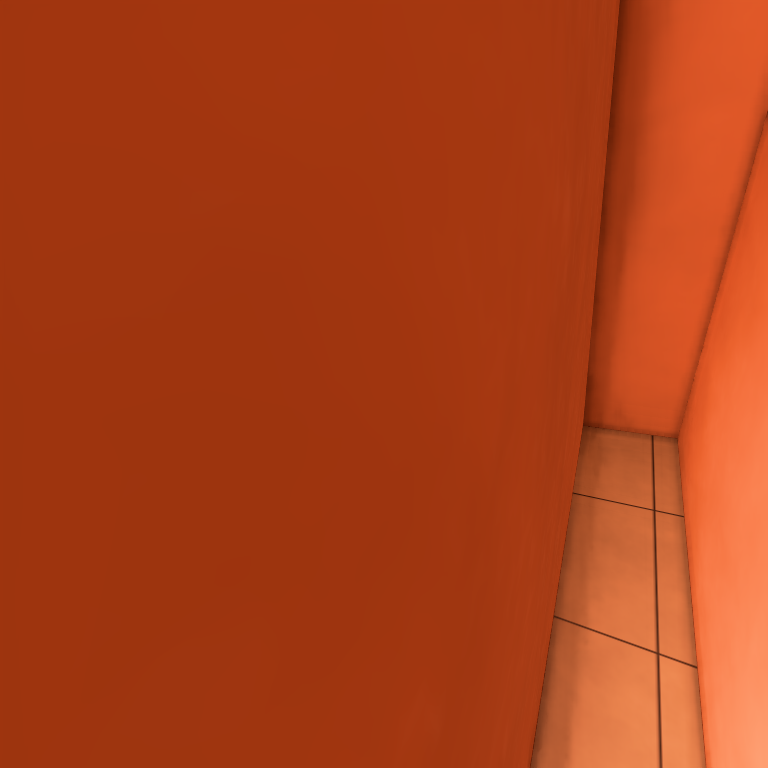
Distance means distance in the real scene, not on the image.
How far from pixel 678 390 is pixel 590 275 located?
2.852 ft

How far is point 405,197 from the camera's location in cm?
14.1

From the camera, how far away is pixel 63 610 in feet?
0.198

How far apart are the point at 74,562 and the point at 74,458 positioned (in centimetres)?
1.7

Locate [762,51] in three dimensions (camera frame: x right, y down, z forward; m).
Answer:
(1.026, -0.901, 1.064)

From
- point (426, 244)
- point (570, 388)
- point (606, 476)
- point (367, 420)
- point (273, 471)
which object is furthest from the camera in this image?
point (606, 476)

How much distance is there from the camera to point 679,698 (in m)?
1.126

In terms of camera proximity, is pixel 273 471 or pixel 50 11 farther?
pixel 273 471

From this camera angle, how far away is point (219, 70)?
0.074 meters

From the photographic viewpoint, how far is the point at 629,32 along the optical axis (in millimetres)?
1151

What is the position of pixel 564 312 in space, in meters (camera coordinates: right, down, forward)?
(0.305, -0.121, 0.663)

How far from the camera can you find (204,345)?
0.077 m

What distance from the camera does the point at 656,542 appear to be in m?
1.487

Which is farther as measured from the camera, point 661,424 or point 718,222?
point 661,424

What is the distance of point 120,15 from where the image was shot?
0.059 metres

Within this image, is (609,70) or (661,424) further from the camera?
(661,424)

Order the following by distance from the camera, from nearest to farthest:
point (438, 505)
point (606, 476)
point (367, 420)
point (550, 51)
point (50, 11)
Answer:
1. point (50, 11)
2. point (367, 420)
3. point (438, 505)
4. point (550, 51)
5. point (606, 476)

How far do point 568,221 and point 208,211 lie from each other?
0.628 m

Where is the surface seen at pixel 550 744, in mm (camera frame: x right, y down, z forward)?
(470, 1018, 1108)

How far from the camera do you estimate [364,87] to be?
113 mm

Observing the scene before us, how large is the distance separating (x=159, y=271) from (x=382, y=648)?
0.165m

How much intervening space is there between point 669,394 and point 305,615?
6.798 feet

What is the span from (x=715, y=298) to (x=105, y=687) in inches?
75.28
